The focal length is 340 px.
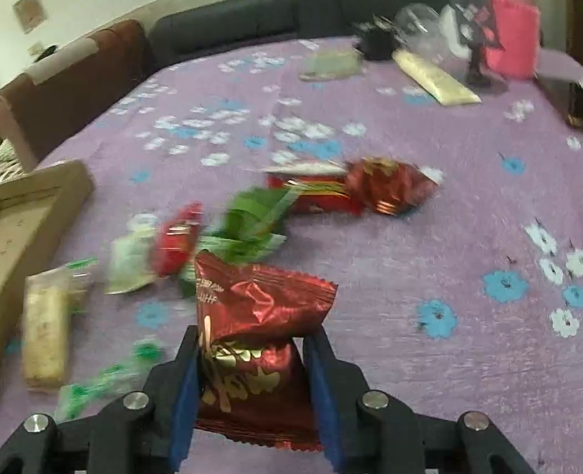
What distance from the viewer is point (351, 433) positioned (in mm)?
68

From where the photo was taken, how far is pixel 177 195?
289mm

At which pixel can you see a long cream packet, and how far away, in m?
[435,79], 0.340 m

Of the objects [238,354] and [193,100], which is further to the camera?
[193,100]

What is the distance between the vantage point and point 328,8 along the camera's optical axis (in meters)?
1.194

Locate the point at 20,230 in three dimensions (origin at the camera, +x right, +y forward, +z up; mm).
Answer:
(-308, 300, 10)

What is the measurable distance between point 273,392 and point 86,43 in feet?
5.922

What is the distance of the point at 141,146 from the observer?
15.26 inches

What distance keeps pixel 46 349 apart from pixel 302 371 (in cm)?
17.4

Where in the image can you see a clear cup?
[419,20]

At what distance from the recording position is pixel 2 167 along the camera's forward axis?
187.2 centimetres

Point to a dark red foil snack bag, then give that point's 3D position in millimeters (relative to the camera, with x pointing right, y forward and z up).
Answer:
(258, 314), at (-10, 106, -25)

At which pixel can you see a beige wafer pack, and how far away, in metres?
[44,337], 0.172 metres

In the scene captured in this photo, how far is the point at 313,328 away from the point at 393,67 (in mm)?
444

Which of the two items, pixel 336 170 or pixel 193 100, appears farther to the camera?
pixel 193 100

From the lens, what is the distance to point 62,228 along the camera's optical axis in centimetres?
28.2

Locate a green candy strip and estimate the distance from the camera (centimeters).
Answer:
(102,381), 14.6 centimeters

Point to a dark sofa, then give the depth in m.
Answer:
[258, 20], 1.288 m

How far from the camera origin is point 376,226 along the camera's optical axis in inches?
8.55

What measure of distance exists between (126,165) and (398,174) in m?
0.303

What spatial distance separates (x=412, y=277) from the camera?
0.184m

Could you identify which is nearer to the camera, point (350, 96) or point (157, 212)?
point (157, 212)

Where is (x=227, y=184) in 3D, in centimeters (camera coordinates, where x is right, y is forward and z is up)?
(-5.4, 28.3, 4.5)
